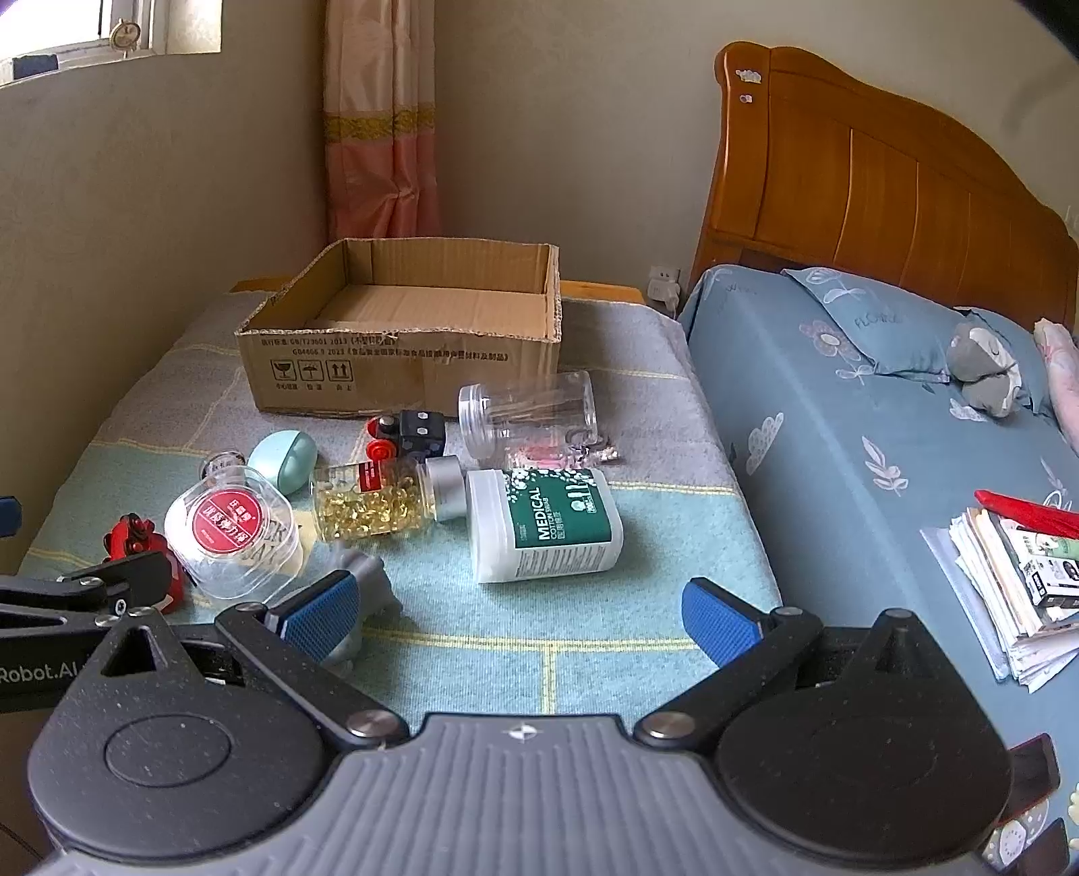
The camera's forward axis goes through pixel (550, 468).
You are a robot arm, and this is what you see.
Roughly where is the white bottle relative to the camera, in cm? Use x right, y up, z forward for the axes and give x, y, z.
[0.5, -3.2, 27.0]
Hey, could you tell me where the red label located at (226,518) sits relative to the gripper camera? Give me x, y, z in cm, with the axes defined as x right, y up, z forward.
[-16.8, -3.1, 24.7]
